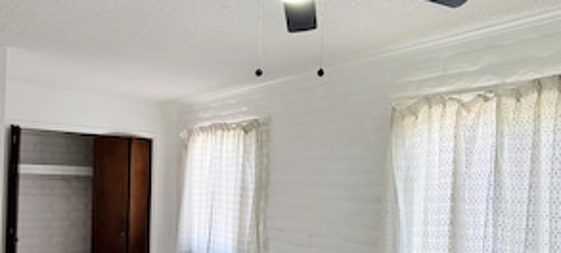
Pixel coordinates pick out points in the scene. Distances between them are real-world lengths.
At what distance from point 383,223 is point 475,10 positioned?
1368 mm

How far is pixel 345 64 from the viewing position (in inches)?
152

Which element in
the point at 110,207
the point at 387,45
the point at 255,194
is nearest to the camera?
the point at 387,45

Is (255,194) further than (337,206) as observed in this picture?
Yes

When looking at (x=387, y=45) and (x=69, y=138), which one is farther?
(x=69, y=138)

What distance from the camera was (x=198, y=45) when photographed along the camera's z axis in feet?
11.5

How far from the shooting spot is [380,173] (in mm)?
3508

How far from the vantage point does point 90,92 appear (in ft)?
18.0

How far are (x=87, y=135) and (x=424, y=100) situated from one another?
13.0 feet

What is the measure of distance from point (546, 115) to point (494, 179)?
401mm

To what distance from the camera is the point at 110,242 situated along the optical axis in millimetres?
5577

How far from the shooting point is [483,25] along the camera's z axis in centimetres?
293

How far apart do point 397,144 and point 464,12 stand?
912 mm

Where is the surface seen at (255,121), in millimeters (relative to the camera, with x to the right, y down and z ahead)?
(-212, -32, 4694)

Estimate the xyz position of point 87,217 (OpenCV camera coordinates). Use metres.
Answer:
(-2.23, 1.06, 6.19)

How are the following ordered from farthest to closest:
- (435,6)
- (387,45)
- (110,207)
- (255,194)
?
1. (110,207)
2. (255,194)
3. (387,45)
4. (435,6)

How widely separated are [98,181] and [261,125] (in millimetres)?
2103

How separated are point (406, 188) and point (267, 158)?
1.58m

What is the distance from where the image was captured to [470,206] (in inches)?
114

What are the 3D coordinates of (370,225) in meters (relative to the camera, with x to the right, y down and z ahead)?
(0.60, 0.66, 3.52)

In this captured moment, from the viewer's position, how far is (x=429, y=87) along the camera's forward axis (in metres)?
3.29

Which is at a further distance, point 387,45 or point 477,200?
point 387,45

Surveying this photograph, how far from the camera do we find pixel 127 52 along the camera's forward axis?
3.76 m
